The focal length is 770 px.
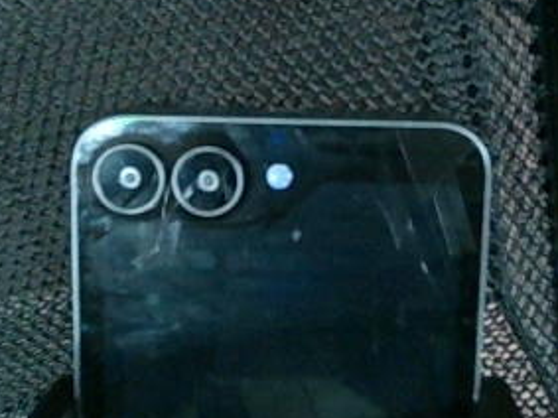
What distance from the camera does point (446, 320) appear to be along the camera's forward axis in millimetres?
136

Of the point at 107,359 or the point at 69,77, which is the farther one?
the point at 69,77

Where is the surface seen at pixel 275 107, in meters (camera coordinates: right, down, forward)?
(-0.001, -0.037, 0.273)

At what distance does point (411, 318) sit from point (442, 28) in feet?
0.495

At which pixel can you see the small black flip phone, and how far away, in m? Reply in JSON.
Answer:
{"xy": [280, 336], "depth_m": 0.137}

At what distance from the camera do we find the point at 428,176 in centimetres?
12.8

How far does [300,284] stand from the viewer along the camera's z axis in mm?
134

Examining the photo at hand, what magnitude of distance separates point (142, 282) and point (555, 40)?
85 mm

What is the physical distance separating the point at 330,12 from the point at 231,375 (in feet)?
0.505

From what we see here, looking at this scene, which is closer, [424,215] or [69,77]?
[424,215]

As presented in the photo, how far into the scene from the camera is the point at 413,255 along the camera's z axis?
0.132 metres

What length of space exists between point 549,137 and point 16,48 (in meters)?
0.183

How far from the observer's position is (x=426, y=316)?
136 millimetres

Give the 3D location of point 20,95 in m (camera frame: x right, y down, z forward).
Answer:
(-0.088, -0.039, 0.265)

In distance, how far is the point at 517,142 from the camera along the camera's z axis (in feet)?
0.561

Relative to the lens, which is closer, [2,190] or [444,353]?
[444,353]

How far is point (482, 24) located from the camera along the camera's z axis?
0.657 feet

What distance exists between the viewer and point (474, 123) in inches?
10.96
